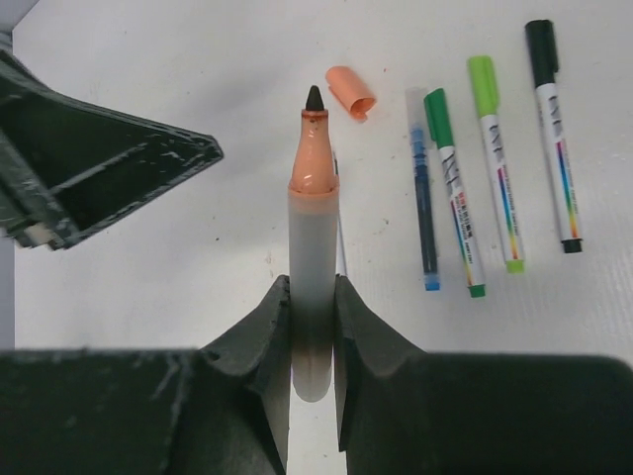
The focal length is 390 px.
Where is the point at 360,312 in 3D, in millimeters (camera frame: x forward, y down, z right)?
(105, 20, 12)

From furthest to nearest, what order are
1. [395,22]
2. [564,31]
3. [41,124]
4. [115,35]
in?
[115,35]
[395,22]
[564,31]
[41,124]

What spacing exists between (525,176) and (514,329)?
0.093 meters

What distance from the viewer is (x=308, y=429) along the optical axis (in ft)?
1.010

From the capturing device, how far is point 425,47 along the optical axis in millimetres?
273

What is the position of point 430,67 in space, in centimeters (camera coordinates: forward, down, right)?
(27.0, -12.2, 8.0)

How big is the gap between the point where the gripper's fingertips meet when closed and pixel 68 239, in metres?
0.110

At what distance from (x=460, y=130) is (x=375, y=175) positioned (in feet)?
0.218

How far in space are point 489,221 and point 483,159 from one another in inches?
1.58

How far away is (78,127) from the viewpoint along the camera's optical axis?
0.171 metres

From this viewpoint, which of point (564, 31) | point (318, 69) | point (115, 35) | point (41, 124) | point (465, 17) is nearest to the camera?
point (41, 124)

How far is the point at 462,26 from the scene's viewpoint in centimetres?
26.0

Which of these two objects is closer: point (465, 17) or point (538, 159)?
point (538, 159)

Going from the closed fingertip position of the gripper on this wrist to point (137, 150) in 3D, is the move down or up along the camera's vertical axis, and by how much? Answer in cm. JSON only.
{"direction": "up", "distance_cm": 6.0}

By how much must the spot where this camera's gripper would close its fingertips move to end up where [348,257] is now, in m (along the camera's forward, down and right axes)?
(0.148, -0.004, 0.025)

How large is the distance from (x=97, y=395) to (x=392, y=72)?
0.298m

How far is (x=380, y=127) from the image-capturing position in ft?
0.947

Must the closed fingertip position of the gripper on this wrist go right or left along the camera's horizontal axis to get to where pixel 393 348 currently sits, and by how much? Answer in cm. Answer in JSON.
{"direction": "right", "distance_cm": 1.7}

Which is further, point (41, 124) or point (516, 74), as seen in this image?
point (516, 74)

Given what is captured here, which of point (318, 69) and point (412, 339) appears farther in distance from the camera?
point (318, 69)

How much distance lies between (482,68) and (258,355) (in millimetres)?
241

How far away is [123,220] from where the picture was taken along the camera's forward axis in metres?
0.469

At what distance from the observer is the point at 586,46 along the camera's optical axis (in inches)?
8.69

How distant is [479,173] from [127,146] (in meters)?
0.206

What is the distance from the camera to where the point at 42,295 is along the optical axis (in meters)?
0.579

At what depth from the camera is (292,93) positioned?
336mm

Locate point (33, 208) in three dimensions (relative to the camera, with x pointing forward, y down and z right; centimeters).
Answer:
(15.9, -1.3, -11.9)
